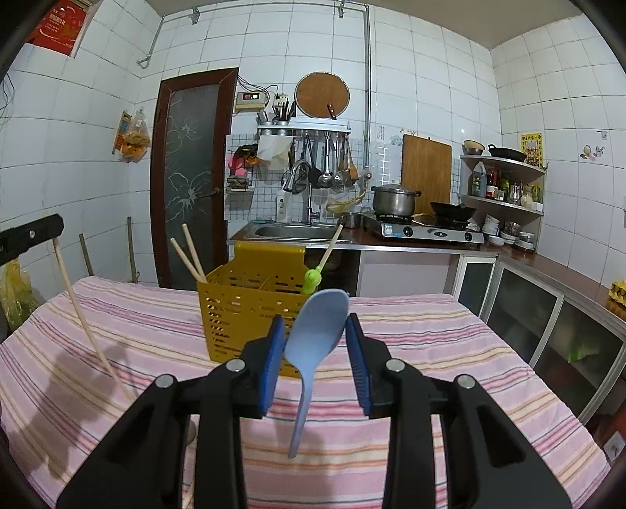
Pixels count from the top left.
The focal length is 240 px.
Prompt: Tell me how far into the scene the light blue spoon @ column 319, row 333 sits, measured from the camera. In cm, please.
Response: I'd estimate 11.8 centimeters.

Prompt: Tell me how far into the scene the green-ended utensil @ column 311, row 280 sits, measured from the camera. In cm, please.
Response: I'd estimate 25.9 centimeters.

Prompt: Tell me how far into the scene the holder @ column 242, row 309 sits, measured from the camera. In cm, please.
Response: I'd estimate 28.4 centimeters.

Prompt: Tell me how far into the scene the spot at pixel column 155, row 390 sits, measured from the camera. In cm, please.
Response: I'd estimate 5.4 centimeters.

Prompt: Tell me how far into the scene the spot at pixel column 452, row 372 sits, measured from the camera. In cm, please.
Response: I'd estimate 28.8 centimeters.

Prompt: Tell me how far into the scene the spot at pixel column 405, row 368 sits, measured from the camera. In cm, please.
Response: I'd estimate 7.0 centimeters.

